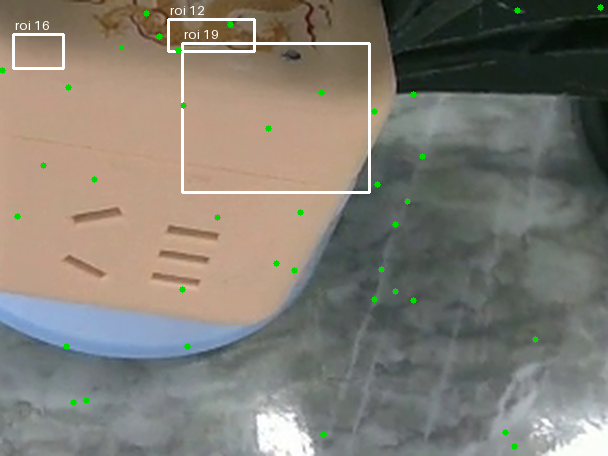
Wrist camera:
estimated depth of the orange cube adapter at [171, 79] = 4 in
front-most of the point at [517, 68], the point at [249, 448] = the point at [517, 68]
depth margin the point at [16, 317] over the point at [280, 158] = 2 in
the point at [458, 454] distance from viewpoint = 7 in
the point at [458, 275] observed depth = 8 in
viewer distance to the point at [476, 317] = 8 in
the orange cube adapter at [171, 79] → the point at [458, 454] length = 5 in
